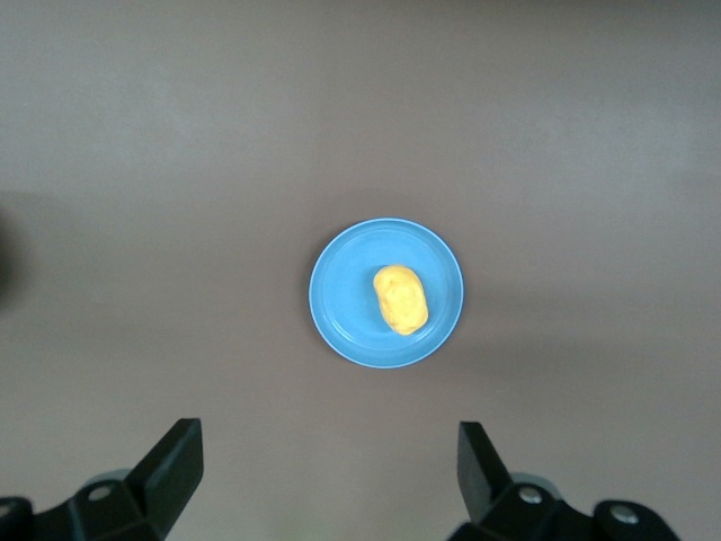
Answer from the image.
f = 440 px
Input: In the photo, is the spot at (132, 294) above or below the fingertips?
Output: above
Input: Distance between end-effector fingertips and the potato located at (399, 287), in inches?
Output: ~14.9 inches
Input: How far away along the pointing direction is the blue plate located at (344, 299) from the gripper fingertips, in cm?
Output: ~41.0 centimeters
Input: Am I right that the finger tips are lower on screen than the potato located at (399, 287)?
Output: yes
